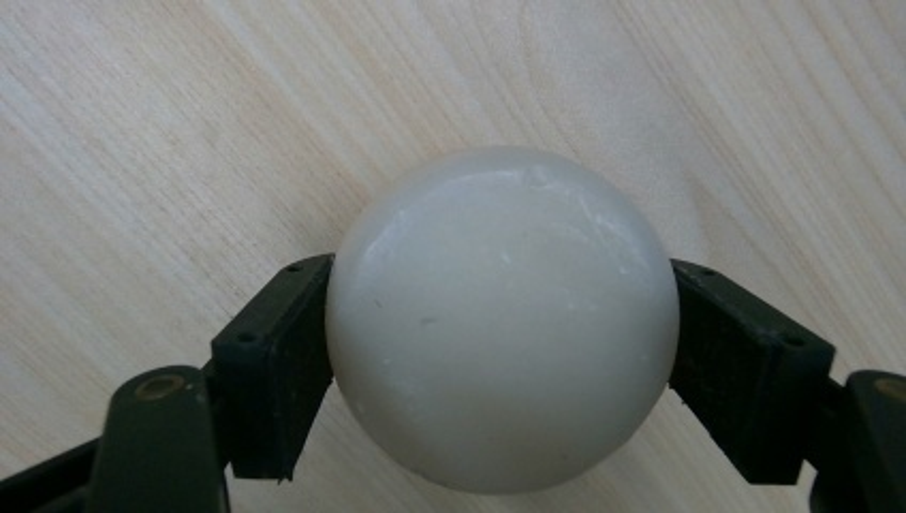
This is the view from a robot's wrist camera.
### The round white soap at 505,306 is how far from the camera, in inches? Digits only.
3.0

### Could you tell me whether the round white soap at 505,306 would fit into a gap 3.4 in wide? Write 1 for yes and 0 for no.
1

